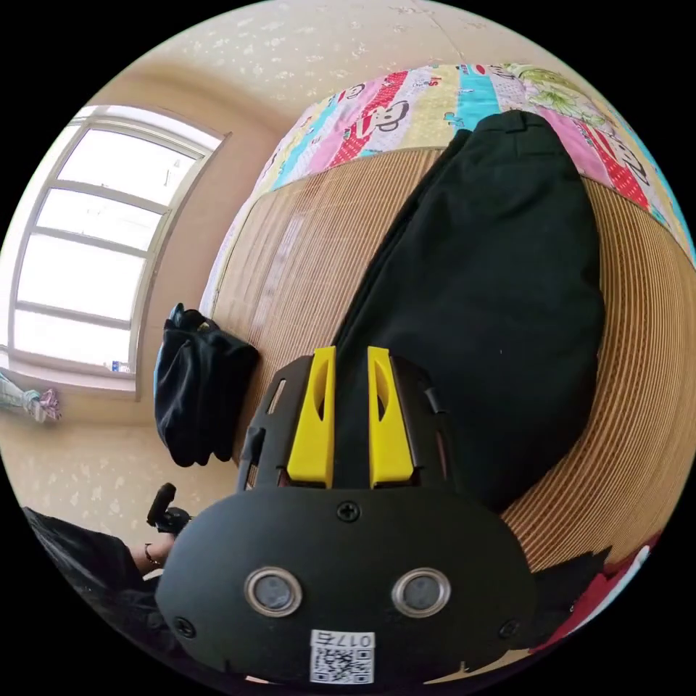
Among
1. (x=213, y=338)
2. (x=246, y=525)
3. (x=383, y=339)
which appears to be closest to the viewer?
(x=246, y=525)

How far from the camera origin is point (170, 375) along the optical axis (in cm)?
36.3

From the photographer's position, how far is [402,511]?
0.144 feet

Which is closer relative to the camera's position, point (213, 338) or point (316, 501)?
point (316, 501)

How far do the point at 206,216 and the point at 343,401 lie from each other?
135.4cm

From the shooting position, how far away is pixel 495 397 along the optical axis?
156 mm

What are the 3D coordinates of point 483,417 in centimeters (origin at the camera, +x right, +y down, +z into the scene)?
(12.2, 5.7, 16.0)

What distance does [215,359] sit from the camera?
0.349 meters

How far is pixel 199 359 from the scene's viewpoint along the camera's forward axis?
36.0cm

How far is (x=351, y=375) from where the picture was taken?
10.15 inches

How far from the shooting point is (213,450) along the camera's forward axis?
394mm

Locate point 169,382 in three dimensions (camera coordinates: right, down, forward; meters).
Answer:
(-0.422, 0.063, 0.362)

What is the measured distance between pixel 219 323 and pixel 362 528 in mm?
710

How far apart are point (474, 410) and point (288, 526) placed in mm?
182

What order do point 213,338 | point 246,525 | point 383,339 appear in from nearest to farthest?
point 246,525, point 383,339, point 213,338

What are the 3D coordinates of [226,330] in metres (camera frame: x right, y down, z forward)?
(-0.366, -0.074, 0.537)

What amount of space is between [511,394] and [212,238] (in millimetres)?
1438

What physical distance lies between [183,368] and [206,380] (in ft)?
0.302

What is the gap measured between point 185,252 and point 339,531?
1.430m

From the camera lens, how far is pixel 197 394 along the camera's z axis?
0.342 metres

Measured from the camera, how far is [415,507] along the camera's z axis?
0.044 meters

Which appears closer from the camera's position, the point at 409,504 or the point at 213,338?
the point at 409,504
